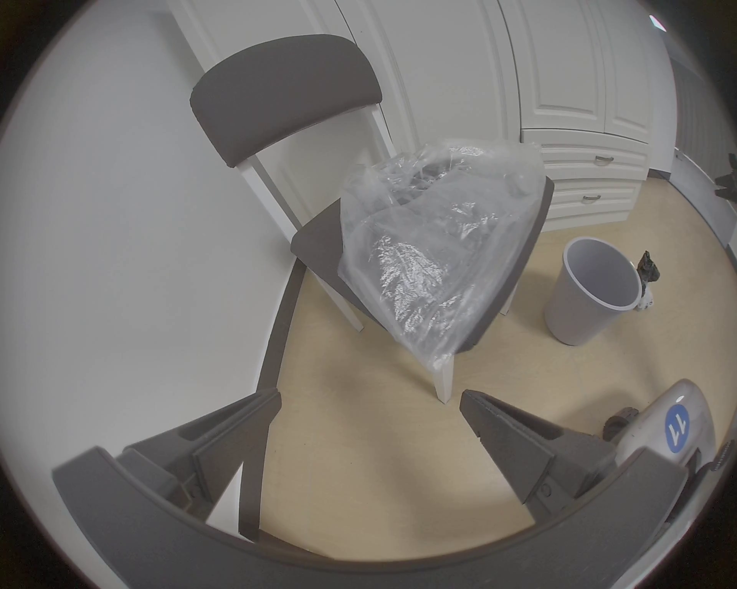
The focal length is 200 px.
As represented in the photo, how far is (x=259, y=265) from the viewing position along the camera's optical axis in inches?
29.52

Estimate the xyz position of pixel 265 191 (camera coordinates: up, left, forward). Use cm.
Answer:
(19.8, 19.4, 32.5)

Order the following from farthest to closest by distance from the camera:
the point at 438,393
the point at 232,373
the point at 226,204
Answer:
the point at 226,204
the point at 232,373
the point at 438,393

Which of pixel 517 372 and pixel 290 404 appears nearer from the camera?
pixel 517 372

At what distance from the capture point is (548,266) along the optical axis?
57.9cm

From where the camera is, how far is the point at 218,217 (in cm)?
57.7

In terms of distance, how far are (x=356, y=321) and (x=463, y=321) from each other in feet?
1.82

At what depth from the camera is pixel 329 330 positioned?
763mm

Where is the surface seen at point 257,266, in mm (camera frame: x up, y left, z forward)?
(117, 443, 737)

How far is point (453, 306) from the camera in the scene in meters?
0.14

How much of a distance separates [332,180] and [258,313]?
0.55m

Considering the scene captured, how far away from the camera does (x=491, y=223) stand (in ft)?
0.53

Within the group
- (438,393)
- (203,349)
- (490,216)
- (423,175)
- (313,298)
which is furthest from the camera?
(313,298)

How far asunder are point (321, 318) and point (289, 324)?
16.2cm

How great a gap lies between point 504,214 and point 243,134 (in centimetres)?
39.2

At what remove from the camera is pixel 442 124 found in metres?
0.42

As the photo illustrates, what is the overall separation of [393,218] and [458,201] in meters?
0.08

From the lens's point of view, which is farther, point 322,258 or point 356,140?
point 356,140

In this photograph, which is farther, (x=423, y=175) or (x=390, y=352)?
(x=390, y=352)

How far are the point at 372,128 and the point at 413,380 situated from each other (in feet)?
2.29

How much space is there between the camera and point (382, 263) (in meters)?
0.16

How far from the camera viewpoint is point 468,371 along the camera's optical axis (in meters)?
0.50

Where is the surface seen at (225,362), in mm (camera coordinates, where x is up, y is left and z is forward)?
(-209, 442, 520)
